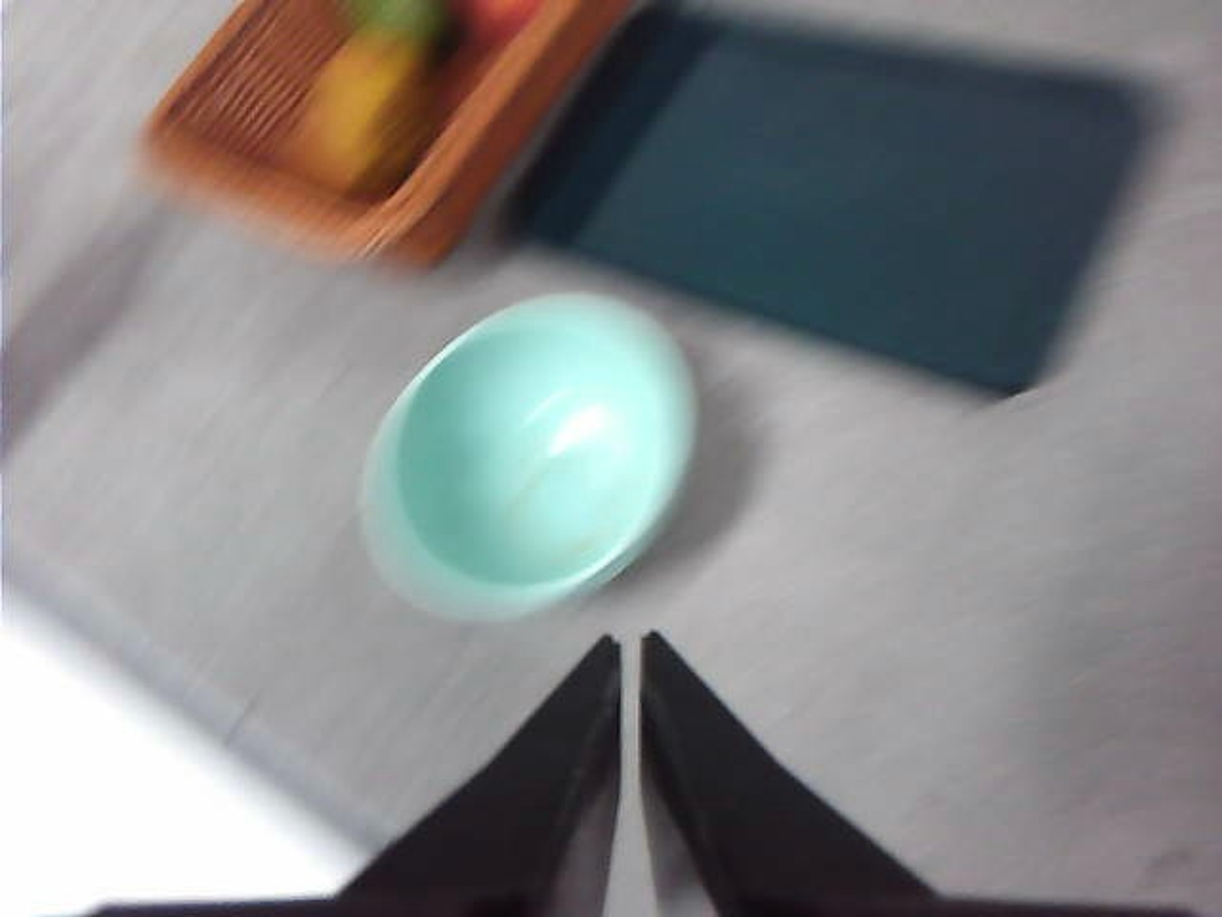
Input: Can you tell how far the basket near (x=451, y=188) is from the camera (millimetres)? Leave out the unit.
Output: 412
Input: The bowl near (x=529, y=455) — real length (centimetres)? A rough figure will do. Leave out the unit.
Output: 17
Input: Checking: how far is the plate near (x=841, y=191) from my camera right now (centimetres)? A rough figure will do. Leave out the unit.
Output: 40
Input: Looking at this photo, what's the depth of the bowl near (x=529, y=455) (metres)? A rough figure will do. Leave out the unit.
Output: 0.38
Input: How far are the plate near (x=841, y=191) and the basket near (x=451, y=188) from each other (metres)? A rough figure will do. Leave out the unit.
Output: 0.18
